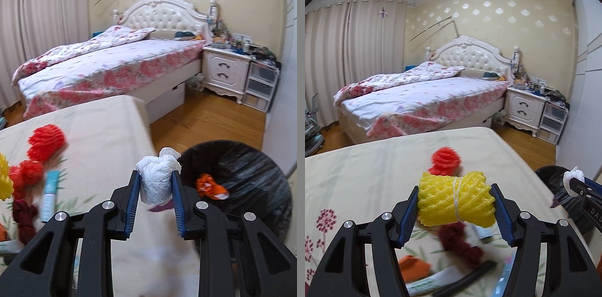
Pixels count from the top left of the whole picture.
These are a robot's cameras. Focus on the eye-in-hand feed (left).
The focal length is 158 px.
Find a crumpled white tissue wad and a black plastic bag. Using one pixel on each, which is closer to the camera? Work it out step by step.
Crumpled white tissue wad: at (157, 184), depth ≈ 11.1 cm
Black plastic bag: at (258, 176), depth ≈ 29.9 cm
Compare the depths: 11.1 < 29.9
Closer to the camera: crumpled white tissue wad
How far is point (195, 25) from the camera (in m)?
1.642
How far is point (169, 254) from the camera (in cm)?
13.0
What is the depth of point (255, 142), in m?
1.143
